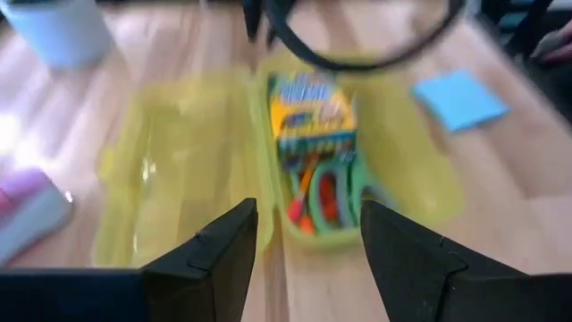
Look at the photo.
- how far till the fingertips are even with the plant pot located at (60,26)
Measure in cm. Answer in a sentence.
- Looking down the gripper's axis, the fingertips are behind the plant pot by 28.4 cm.
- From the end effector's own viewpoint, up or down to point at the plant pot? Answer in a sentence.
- To aim directly at the plant pot, the end effector must shift, in its own camera frame, up.
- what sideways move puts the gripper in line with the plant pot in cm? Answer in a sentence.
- Lining my fingers up with the plant pot takes a sideways move of 28.6 cm left.
